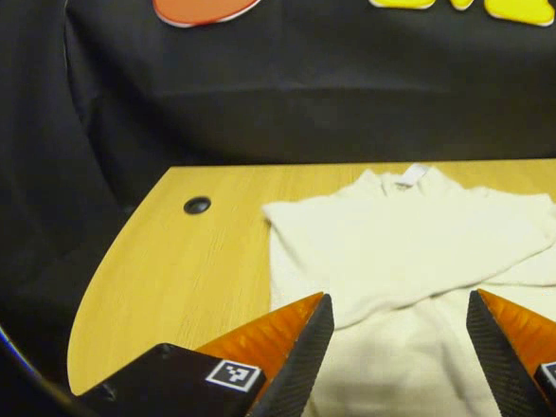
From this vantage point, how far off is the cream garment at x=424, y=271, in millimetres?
342 millimetres
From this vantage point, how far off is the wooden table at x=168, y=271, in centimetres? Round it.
44 centimetres
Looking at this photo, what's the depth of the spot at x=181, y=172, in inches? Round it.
27 inches
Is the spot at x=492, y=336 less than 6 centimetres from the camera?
No
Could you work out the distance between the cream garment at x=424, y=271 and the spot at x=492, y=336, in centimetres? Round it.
27 centimetres
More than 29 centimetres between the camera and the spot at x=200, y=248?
Yes
